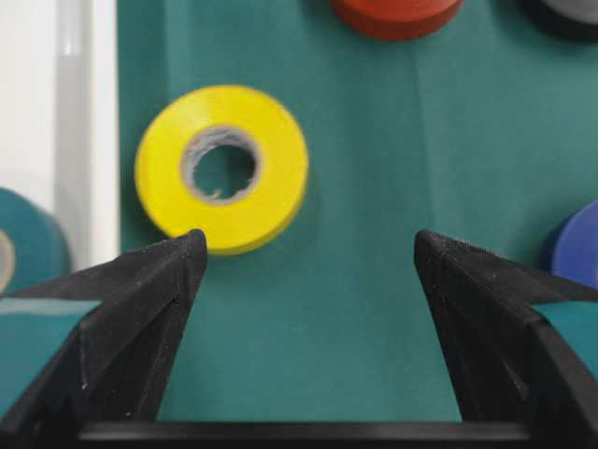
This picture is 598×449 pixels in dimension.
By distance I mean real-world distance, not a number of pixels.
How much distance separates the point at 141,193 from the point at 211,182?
3.3 cm

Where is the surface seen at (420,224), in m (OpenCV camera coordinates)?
(0.059, 0.002, 0.267)

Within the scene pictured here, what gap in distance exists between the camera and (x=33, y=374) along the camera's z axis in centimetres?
8.7

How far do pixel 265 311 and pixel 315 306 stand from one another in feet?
0.071

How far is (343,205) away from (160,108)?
0.322ft

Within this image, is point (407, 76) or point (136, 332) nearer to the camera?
point (136, 332)

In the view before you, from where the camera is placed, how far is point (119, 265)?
0.127 metres

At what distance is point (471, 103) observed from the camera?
280 millimetres

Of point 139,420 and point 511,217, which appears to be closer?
point 139,420

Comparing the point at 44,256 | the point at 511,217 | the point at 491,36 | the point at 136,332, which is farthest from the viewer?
the point at 491,36

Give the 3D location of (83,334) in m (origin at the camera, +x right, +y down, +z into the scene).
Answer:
(-0.032, 0.018, 0.093)

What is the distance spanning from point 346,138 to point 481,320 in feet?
0.554

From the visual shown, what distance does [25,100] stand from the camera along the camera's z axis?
0.282 metres

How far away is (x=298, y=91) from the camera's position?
283 millimetres

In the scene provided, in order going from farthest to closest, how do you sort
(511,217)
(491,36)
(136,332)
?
(491,36)
(511,217)
(136,332)

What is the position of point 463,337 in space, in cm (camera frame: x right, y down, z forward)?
(4.0, 2.7, 13.5)

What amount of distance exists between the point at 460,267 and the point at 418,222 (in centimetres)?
13.9

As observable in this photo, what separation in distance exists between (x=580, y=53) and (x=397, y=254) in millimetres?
134

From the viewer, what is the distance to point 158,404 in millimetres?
134

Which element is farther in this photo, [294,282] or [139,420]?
[294,282]

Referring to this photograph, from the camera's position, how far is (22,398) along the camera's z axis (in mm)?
81

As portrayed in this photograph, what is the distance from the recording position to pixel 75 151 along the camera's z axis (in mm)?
275

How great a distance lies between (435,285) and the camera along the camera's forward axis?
0.148m
